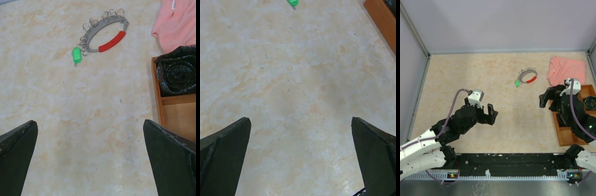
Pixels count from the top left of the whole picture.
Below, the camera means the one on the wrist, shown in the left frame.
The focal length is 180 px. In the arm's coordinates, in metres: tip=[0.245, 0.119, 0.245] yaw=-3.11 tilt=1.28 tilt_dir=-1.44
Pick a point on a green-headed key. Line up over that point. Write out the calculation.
Green-headed key: at (76, 55)
Spot straight below the gripper: (127, 151)
Gap right in the image ≈ -0.114 m
Gap up in the image ≈ 0.245 m
Image right, in the arm's axes = (cos(yaw), sin(yaw)) = (cos(-3.11), sin(-3.11)) = (-1.000, -0.032)
Image up, in the arm's axes = (-sin(yaw), cos(yaw)) = (0.032, -1.000)
Move = gap right × image right + gap up × image up = -0.114 × (-1.000, -0.032) + 0.245 × (0.032, -1.000) = (0.122, -0.241) m
Goal = tip + move = (0.245, 0.119) + (0.122, -0.241) = (0.367, -0.122) m
Length of the move = √(0.122² + (-0.241)²) = 0.270 m
Already lined up (within 0.02 m)? 0.270 ≥ 0.02, so no
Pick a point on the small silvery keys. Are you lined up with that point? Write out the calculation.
Small silvery keys: at (105, 15)
Spot straight below the gripper: (127, 151)
Gap right in the image ≈ -0.033 m
Gap up in the image ≈ 0.362 m
Image right, in the arm's axes = (cos(yaw), sin(yaw)) = (cos(-3.11), sin(-3.11)) = (-1.000, -0.032)
Image up, in the arm's axes = (-sin(yaw), cos(yaw)) = (0.032, -1.000)
Move = gap right × image right + gap up × image up = -0.033 × (-1.000, -0.032) + 0.362 × (0.032, -1.000) = (0.045, -0.361) m
Goal = tip + move = (0.245, 0.119) + (0.045, -0.361) = (0.290, -0.242) m
Length of the move = √(0.045² + (-0.361)²) = 0.364 m
Lined up (within 0.02 m)? 0.364 ≥ 0.02, so no
